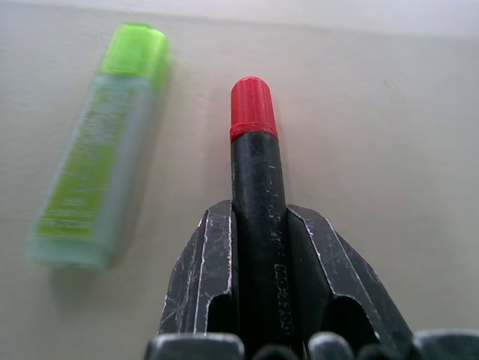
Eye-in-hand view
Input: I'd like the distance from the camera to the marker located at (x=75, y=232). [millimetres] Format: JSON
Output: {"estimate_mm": 84}
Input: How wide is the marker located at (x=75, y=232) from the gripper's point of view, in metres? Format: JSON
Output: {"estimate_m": 0.023}
